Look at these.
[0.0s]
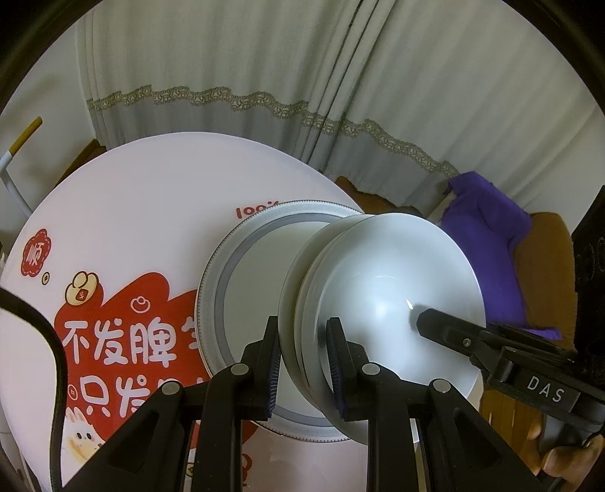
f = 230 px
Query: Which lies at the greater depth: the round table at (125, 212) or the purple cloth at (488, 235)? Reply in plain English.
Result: Of the round table at (125, 212) and the purple cloth at (488, 235), the one sitting further away is the purple cloth.
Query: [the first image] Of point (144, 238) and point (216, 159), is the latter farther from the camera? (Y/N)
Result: Y
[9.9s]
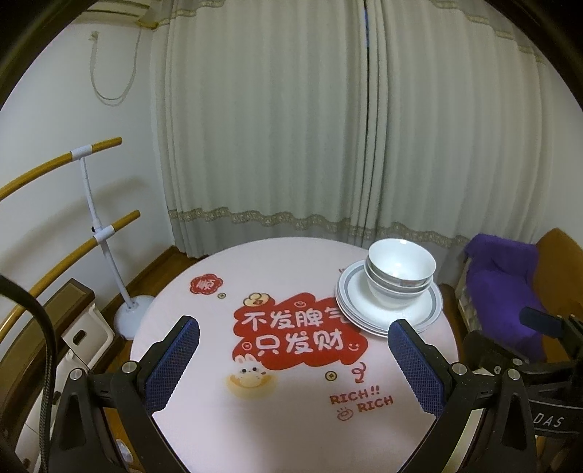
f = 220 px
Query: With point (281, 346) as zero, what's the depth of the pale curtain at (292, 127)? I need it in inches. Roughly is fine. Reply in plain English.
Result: The difference in camera distance, the pale curtain at (292, 127) minus point (281, 346), is 31 inches.
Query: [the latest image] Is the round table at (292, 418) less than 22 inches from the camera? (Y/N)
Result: Y
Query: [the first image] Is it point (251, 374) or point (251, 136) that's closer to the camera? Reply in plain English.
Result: Depth-wise, of point (251, 374) and point (251, 136), the nearer is point (251, 374).
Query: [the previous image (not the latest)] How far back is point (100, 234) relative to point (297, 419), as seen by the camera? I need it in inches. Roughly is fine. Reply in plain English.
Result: Along the depth axis, point (100, 234) lies beyond point (297, 419) by 3 inches.
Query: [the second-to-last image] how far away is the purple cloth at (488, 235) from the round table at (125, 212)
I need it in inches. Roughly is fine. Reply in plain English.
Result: The straight-line distance between the round table at (125, 212) and the purple cloth at (488, 235) is 51 inches.
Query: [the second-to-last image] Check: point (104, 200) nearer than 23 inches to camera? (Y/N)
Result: Y
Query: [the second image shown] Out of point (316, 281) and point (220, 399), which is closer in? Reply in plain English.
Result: Of point (316, 281) and point (220, 399), nearest the camera position is point (220, 399).
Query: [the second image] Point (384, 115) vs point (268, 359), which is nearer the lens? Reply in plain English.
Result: Of point (384, 115) and point (268, 359), the one in front from the camera's view is point (268, 359).
